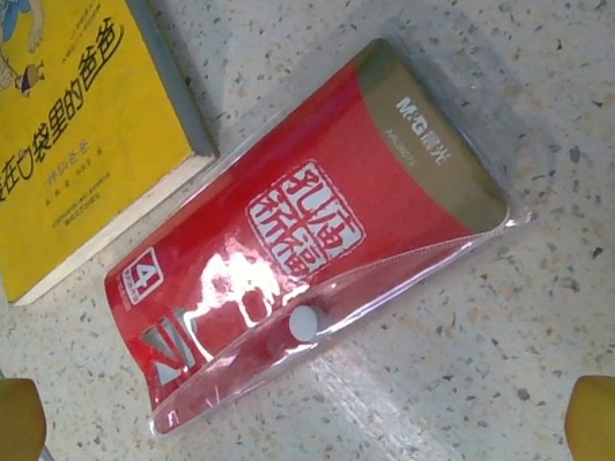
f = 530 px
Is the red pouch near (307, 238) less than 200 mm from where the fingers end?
Yep
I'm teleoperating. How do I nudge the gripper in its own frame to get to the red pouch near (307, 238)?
Right 2 mm, then down 21 mm, then forward 97 mm
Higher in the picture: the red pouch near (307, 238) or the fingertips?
The red pouch near (307, 238)
